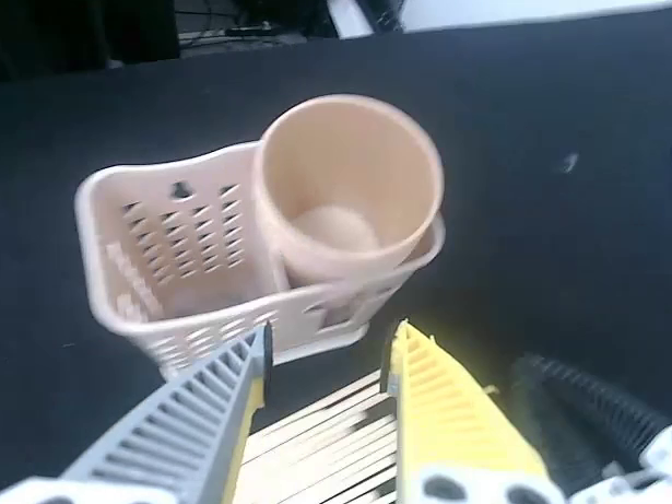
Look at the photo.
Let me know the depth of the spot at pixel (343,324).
336mm.
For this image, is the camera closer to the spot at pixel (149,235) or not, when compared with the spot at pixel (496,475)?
Nope.
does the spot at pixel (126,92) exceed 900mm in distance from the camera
Nope.
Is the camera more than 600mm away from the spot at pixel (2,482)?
Nope.
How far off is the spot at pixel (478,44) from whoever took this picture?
609mm.
